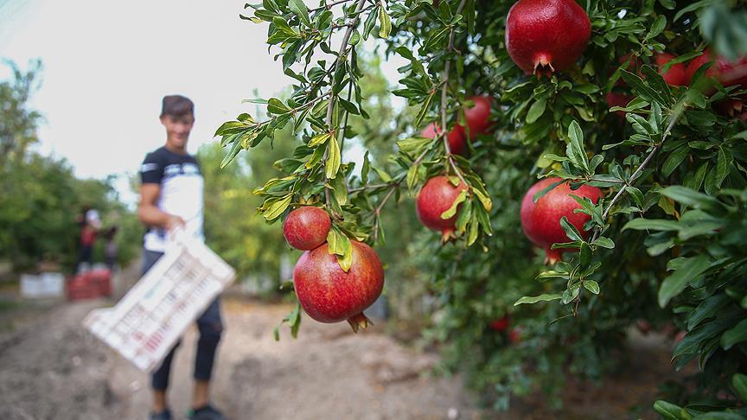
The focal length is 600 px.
- Does the black t-shirt or the spot at 328,102 sit farther from the camera?
- The black t-shirt
- Could you tell me how far apart the dark jeans at pixel 203,345 and the black t-shirt at pixel 174,192 really are? Round it.
- ~0.8 m
- Checking: how far is the white crate at pixel 162,303 from my camera right now? Round it.
- ~2.8 m
- The white crate at pixel 162,303 to the spot at 472,306, how far? Round it.
- ~1.5 m
